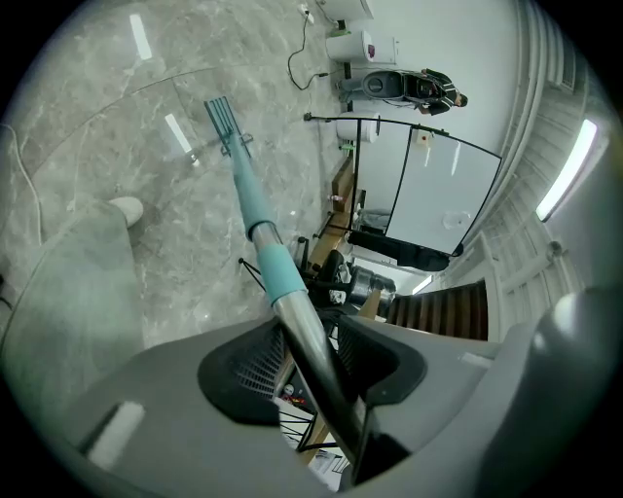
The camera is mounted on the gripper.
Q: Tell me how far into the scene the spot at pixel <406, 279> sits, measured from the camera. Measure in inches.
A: 131.5 inches
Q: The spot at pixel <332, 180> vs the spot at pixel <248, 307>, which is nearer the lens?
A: the spot at pixel <248, 307>
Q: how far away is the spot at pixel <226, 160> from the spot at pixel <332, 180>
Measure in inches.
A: 63.5 inches
